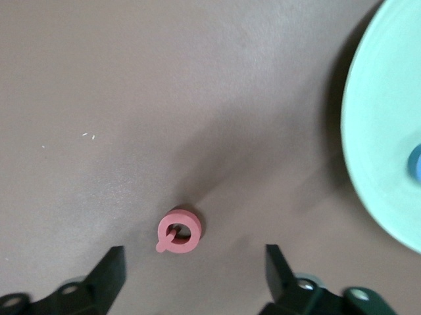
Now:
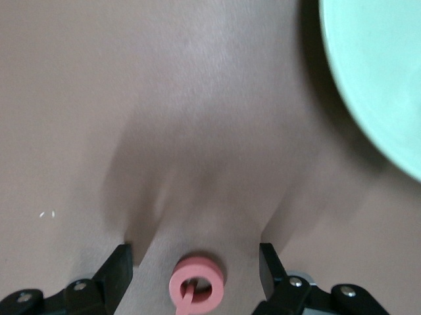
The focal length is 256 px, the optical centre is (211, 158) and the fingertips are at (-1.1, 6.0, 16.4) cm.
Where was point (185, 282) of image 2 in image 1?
[172, 225]
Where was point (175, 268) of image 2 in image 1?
[168, 212]
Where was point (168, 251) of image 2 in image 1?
[168, 198]
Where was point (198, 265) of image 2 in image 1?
[186, 216]
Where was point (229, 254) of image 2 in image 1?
[212, 218]
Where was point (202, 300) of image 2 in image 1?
[180, 243]
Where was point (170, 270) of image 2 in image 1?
[163, 213]
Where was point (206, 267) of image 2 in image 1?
[191, 220]
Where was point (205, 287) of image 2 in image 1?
[185, 235]
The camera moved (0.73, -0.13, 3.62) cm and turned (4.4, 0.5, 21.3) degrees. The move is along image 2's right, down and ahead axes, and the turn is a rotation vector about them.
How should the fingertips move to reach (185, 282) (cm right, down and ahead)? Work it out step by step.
In image 1: (172, 225)
Lens distortion: small
With the camera's turn undone = (172, 225) rotated by (-4.4, -0.5, -21.3) degrees = (200, 256)
Parallax in y = 256 − 282 = -26 px
Pixels from centre = 256 − 158 = 98 px
Depth = (focal length × move down − pixels from centre × move ahead) / parallax = (256 × (-0.13) − 98 × 3.62) / (-26) = (-33.28 − 354.76) / (-26) = -388.04 / (-26) = 14.9 cm
Right of the camera = (x − centre x) × depth / focal length = (185 − 211) × 14.9 / 256 = -1.5 cm
Down from the camera = (y − centre y) × depth / focal length = (282 − 158) × 14.9 / 256 = 7.2 cm
Offset = (right, down, depth) − fingertips = (-1.5, 7.2, 14.9) − (-1.1, 6.0, 16.4) = (-0.4, 1.2, -1.5) cm
Between the fingers? maybe
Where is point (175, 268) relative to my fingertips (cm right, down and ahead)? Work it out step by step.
In image 1: (168, 212)
Lens distortion: small
With the camera's turn undone = (168, 212) rotated by (-4.4, -0.5, -21.3) degrees = (192, 245)
Parallax in y = 245 − 268 = -23 px
Pixels from centre = 245 − 158 = 87 px
Depth = (focal length × move down − pixels from centre × move ahead) / parallax = (256 × (-0.13) − 87 × 3.62) / (-23) = (-33.28 − 314.94) / (-23) = -348.22 / (-23) = 15.1 cm
Right of the camera = (x − centre x) × depth / focal length = (175 − 211) × 15.1 / 256 = -2.1 cm
Down from the camera = (y − centre y) × depth / focal length = (268 − 158) × 15.1 / 256 = 6.5 cm
Offset = (right, down, depth) − fingertips = (-2.1, 6.5, 15.1) − (-1.1, 6.0, 16.4) = (-1.0, 0.5, -1.3) cm
Between the fingers? yes
